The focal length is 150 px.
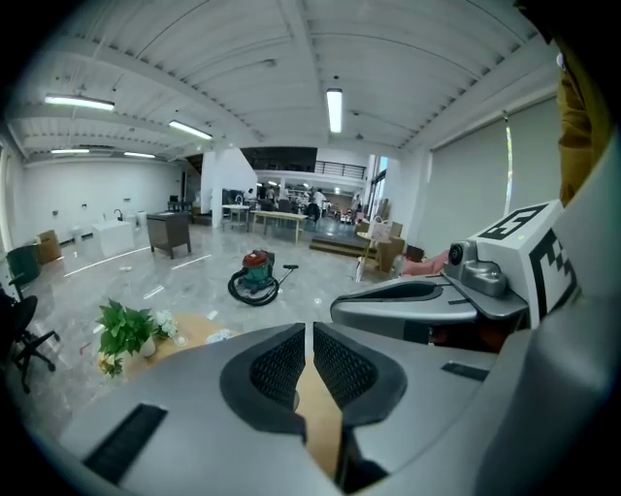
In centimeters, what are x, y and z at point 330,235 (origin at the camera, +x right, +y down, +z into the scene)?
(59.9, -41.5, 422.6)

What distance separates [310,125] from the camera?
9.095 ft

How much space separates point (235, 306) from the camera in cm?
141.2

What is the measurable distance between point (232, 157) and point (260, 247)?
4.051 m

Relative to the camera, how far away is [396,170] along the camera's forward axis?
11.288 ft

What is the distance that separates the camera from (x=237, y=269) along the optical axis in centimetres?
215.1

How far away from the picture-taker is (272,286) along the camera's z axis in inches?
72.13

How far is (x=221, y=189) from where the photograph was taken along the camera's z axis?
4425 mm

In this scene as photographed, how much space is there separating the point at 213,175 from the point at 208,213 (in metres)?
1.442

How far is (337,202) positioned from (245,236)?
413.6cm

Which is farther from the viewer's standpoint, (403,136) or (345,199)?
(345,199)

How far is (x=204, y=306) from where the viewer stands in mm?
1296

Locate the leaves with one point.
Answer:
[126, 328]

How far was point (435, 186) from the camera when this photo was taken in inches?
83.89

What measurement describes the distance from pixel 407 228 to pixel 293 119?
11.125ft

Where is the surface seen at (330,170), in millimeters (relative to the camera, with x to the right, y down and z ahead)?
(889, -3437, 5861)

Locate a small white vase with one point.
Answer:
[147, 344]

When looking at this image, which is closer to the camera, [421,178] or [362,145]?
[421,178]
